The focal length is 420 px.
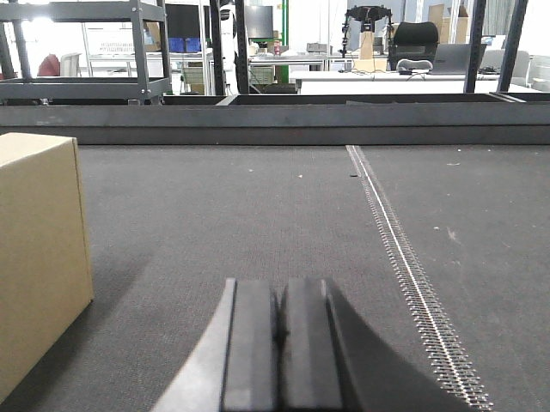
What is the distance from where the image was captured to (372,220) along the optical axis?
55.3cm

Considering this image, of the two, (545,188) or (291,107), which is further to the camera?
(291,107)

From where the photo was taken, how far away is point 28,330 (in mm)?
304

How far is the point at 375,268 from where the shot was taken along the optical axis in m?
0.441

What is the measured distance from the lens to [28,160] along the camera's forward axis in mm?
294

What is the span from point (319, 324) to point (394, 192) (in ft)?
1.890

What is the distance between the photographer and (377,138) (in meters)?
0.885

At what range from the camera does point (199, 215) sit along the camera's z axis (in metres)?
0.577

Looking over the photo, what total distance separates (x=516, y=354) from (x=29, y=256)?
36.3 centimetres

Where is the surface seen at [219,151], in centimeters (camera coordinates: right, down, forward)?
(-11.3, -8.4, 87.6)

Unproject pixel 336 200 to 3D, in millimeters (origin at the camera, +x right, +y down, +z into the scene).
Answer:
(90, 12, 618)

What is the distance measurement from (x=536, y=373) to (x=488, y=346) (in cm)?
3.6

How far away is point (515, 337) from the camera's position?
0.339m

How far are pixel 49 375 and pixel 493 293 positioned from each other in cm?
37.6

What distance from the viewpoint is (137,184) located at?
699 millimetres

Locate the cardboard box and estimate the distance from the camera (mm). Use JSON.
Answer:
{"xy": [39, 258], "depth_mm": 311}

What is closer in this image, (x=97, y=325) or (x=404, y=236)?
(x=97, y=325)

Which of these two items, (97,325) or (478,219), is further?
(478,219)
